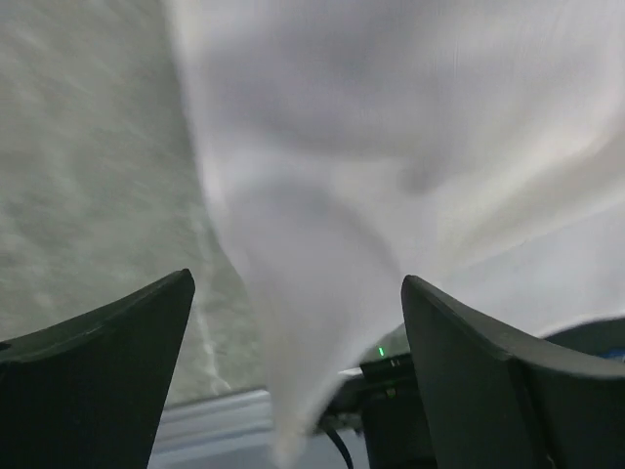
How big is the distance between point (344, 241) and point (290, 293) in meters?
0.054

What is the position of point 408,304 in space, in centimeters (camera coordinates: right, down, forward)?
(3.6, 2.5, 14.2)

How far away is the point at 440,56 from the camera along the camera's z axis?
164mm

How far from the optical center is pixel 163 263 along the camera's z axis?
0.229 meters

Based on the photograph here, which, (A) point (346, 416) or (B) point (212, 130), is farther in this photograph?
(A) point (346, 416)

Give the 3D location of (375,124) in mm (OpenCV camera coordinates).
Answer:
(31, -54, 182)

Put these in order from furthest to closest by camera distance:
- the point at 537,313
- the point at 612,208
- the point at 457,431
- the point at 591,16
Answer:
the point at 537,313 > the point at 612,208 > the point at 591,16 > the point at 457,431

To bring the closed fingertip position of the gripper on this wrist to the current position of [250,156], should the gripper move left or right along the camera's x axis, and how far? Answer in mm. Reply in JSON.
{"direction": "left", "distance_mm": 24}

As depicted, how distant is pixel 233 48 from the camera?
0.157 m

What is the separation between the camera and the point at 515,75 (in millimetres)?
171

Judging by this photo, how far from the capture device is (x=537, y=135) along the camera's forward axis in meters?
0.191

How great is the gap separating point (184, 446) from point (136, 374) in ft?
1.093

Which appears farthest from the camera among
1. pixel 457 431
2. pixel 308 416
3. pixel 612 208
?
pixel 308 416

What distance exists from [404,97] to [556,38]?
67mm

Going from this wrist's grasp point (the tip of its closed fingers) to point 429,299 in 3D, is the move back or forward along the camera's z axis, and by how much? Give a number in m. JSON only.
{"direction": "back", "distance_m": 0.032}

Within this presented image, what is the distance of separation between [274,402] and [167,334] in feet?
0.790

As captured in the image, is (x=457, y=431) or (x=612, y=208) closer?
(x=457, y=431)

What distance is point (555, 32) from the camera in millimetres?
161

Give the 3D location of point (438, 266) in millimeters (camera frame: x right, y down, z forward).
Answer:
(82, 19, 245)

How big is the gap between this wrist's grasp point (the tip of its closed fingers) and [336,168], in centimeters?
7.3

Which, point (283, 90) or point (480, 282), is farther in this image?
point (480, 282)

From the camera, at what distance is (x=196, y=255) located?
22.7cm

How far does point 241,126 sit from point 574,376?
6.31 inches

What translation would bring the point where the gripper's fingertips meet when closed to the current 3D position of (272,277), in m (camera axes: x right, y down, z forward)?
(-0.018, 0.008, 0.094)

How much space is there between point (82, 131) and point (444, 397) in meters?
0.184

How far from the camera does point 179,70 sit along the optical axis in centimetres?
16.2

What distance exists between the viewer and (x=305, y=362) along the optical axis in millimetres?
304
